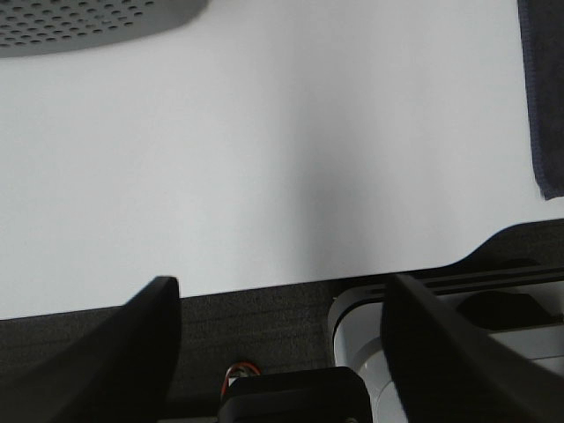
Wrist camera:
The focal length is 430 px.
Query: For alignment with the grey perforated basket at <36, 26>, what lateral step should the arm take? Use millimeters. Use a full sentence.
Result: In the left-right direction, the grey perforated basket at <36, 26> is displaced from the claw by 141 millimeters left.
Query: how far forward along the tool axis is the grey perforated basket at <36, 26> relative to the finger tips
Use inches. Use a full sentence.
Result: In the pointing direction, the distance still to close between the jaws and the grey perforated basket at <36, 26> is 7.0 inches.
